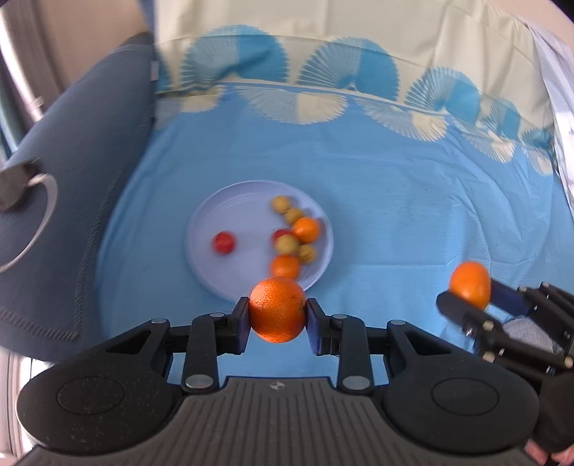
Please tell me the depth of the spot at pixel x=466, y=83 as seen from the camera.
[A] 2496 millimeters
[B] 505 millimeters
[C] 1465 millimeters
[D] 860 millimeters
B
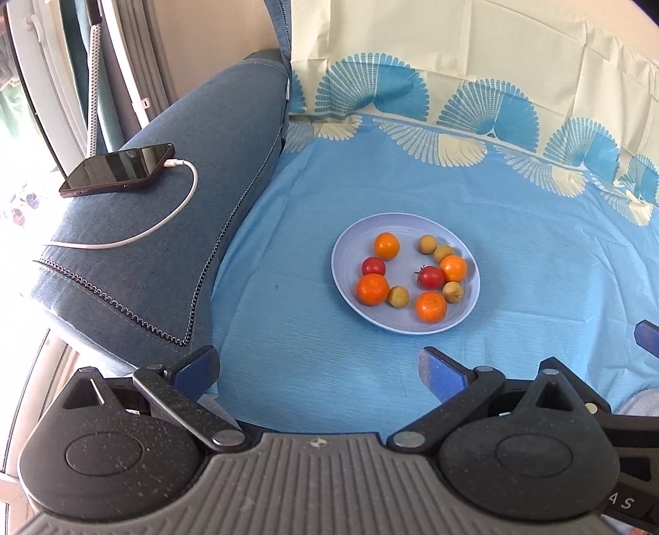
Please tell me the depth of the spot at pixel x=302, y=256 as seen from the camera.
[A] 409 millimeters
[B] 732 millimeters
A
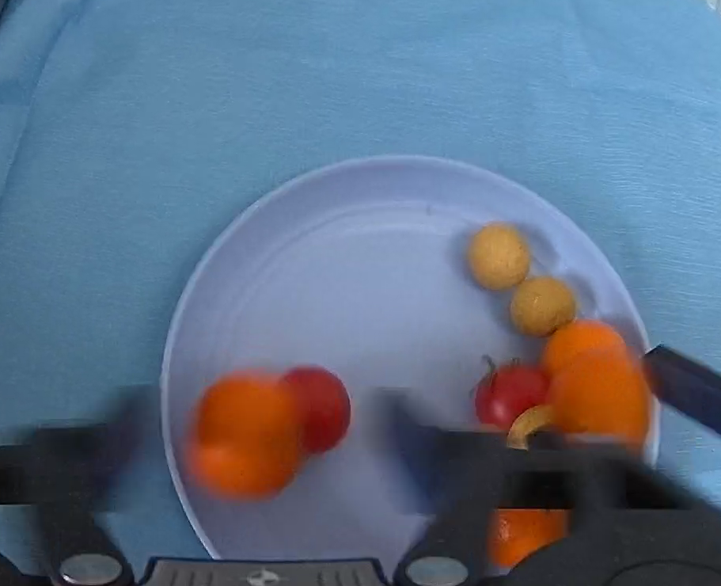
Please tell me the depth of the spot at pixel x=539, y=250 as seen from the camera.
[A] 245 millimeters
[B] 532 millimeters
A
